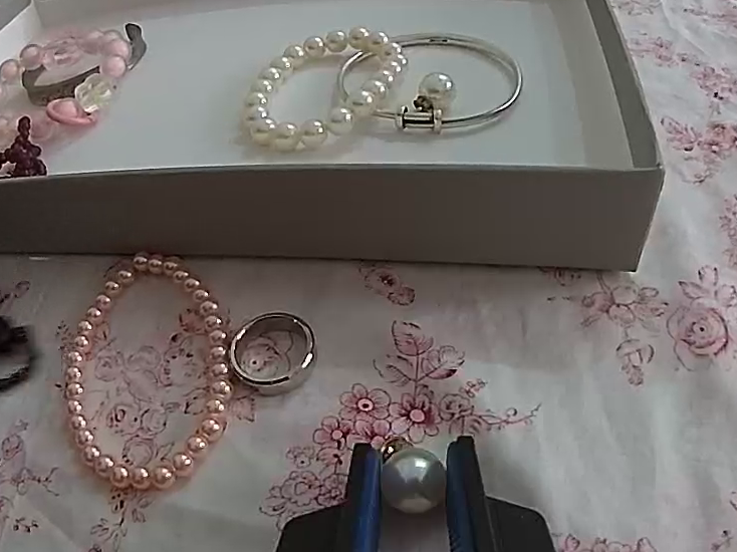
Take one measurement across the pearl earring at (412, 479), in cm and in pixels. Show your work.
True size ≈ 1.4 cm
Endpoints: (412, 445), (412, 514)
Size in pixels = 514 - 445 = 69 px
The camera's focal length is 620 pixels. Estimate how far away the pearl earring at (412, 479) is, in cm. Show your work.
Depth = focal length * true size / size in pixels = 620 * 1.4 / 69 = 12.6 cm
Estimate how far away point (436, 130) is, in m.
0.204
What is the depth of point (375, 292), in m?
0.164
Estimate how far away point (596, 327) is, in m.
0.153
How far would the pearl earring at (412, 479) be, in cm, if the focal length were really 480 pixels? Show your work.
Depth = focal length * true size / size in pixels = 480 * 1.4 / 69 = 9.7 cm
